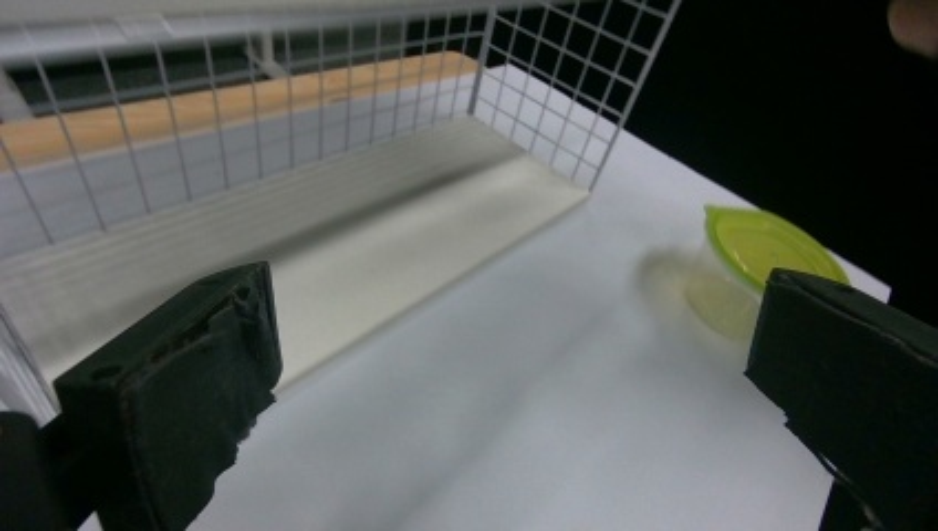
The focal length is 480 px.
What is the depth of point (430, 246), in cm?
34.0
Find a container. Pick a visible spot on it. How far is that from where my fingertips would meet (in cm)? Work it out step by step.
Where the fingertips would meet: at (510, 297), depth ≈ 11.4 cm
Container: at (753, 244), depth ≈ 34.9 cm
Ahead = object depth - fingertip depth = 34.9 - 11.4 = 23.5 cm
Right of the fingertips ≈ 19.8 cm
Down from the fingertips ≈ -2.3 cm
Straight-line distance = √(ahead² + right² + down²) = √(23.5² + 19.8² + (-2.3)²) = 30.8 cm
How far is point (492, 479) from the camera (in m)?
0.246
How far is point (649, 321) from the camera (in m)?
0.355
